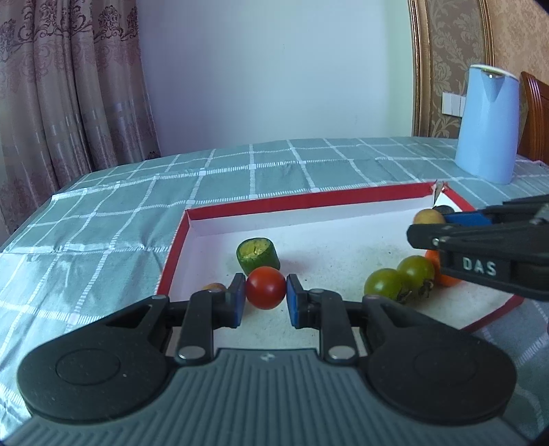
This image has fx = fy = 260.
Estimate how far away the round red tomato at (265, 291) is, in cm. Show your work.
Real span ≈ 2.5 cm
Edges: (265, 266), (265, 309)
Apparent span = 309 − 266 = 43 px
Distance from the camera = focal length × real span ÷ apparent span = 260 × 2.5 ÷ 43 = 15.1 cm
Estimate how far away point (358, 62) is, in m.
0.861
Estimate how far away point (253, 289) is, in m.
0.141
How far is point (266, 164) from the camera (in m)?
0.452
